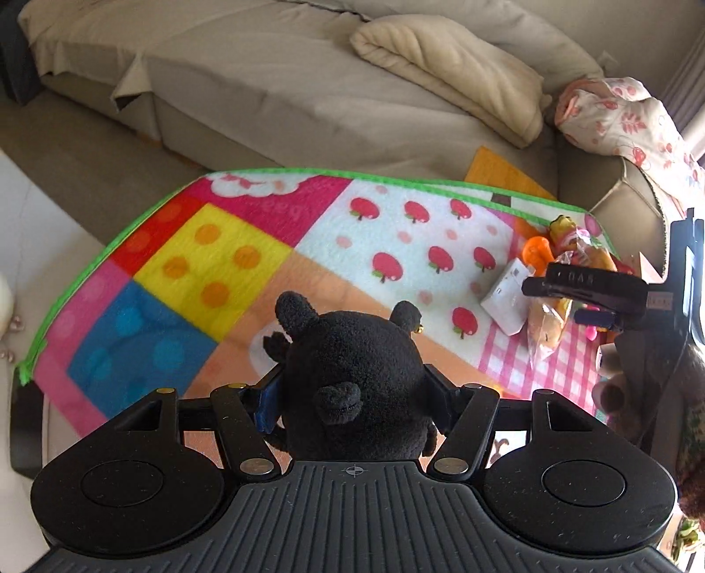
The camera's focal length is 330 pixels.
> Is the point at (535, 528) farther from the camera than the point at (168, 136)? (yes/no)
no
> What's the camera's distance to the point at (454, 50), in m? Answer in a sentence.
Along the camera's viewing axis, the point at (454, 50) is 0.539 m out.
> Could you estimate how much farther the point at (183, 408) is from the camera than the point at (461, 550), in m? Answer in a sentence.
From the viewpoint, the point at (183, 408) is farther than the point at (461, 550) by approximately 0.046 m.
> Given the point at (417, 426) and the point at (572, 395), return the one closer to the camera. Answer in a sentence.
Looking at the point at (417, 426) and the point at (572, 395), the camera sits closer to the point at (417, 426).
